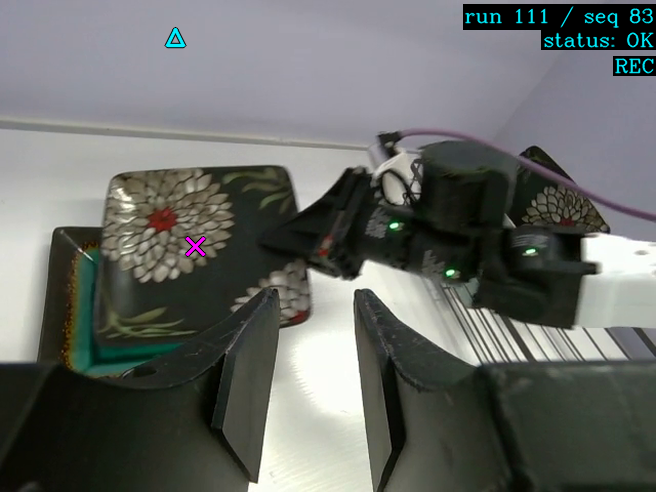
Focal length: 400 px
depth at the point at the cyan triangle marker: 55.6 cm.
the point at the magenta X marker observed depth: 38.4 cm.
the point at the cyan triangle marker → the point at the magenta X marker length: 35.2 cm.
